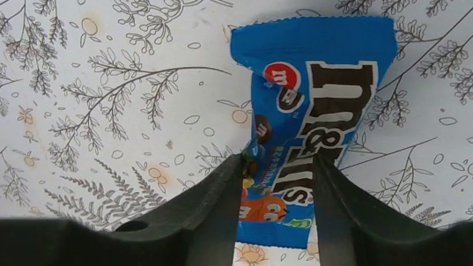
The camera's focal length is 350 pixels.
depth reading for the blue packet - 12.5 centimetres.
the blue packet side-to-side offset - Right 1.6 centimetres.
